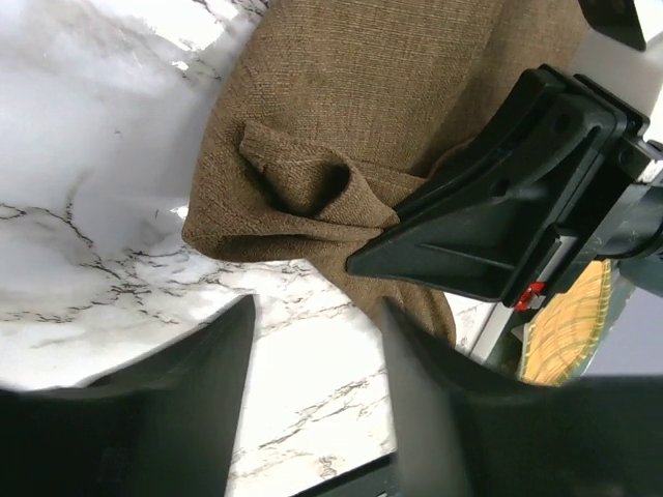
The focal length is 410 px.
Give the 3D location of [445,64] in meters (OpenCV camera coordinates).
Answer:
(0.051, -0.086, 0.183)

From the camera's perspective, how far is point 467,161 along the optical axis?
0.192 m

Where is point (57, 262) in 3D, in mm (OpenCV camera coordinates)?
(-95, 3, 138)

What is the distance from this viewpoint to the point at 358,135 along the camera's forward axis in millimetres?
187

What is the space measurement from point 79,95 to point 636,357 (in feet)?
2.768

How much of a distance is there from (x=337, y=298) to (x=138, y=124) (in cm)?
14.1

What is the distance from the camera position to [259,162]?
141mm

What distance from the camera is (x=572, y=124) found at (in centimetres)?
15.0

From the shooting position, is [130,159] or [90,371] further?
[90,371]

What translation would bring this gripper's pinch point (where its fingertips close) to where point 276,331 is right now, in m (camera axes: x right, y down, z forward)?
(-0.025, 0.023, 0.069)

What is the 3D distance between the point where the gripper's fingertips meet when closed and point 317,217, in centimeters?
3.6

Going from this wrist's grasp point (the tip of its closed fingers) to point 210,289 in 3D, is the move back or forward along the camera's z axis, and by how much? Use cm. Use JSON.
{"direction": "forward", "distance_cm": 3.2}

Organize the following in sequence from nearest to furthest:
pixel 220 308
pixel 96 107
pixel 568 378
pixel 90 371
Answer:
pixel 96 107 < pixel 90 371 < pixel 220 308 < pixel 568 378

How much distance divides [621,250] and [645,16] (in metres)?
0.100

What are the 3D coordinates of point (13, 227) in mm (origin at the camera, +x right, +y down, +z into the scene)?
(-101, -8, 126)

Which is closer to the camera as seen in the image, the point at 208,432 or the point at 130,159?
the point at 208,432

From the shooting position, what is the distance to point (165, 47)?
5.10 inches

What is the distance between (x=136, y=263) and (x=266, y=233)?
52 millimetres

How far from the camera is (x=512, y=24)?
0.711 ft

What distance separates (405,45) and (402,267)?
10.2 cm

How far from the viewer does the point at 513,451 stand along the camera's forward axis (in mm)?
44

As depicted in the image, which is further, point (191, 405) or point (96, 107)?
point (96, 107)

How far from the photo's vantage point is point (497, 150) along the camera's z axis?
18.2 centimetres

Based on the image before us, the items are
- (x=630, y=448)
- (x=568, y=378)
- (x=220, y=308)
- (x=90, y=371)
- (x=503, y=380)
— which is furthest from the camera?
(x=568, y=378)

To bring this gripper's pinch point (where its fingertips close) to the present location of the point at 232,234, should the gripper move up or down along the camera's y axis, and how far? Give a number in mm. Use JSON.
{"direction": "up", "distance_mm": 25}

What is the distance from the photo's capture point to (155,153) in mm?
142

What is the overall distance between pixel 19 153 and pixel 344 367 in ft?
0.699
